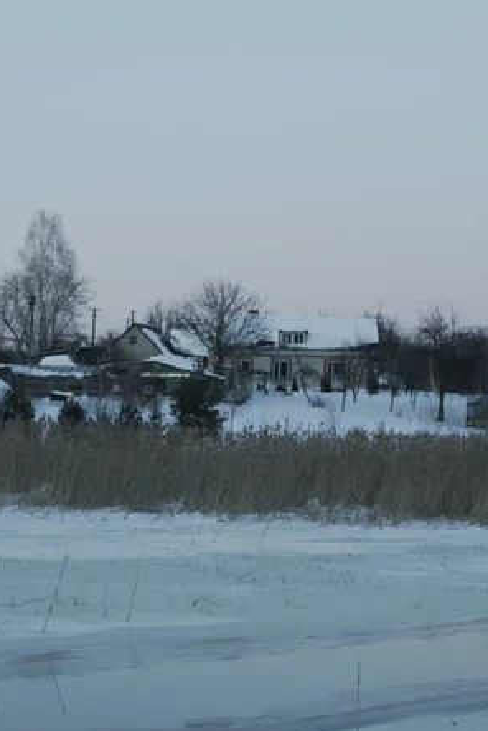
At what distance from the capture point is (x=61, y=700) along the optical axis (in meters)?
6.35

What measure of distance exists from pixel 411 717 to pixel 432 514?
32.2ft

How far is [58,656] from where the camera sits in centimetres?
736

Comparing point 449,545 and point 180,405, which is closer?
point 449,545

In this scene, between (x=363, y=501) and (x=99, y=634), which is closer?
(x=99, y=634)

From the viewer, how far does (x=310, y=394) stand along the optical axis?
3117 inches

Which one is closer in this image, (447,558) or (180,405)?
(447,558)

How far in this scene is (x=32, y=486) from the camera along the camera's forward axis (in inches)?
635

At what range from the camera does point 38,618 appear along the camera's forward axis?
844 cm

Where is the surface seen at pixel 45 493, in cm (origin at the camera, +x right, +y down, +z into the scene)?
(-279, 179, 1583)

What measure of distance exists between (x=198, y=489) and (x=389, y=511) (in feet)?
8.79

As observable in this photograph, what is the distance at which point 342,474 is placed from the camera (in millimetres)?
16288

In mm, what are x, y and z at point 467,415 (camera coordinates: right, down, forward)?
(12228, 2759, 62387)

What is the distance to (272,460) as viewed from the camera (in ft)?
53.6

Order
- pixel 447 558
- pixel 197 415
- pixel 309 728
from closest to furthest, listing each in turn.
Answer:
pixel 309 728 < pixel 447 558 < pixel 197 415

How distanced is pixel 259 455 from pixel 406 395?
62310 mm

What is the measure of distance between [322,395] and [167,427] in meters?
55.3

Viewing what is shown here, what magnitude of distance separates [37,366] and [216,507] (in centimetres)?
6035

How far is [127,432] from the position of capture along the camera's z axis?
18027mm

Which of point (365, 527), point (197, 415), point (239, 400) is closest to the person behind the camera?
point (365, 527)

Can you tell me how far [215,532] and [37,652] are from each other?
6.47 meters

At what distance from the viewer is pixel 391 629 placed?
28.9 ft

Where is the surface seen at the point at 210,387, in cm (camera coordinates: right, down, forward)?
(-151, 100, 5056)
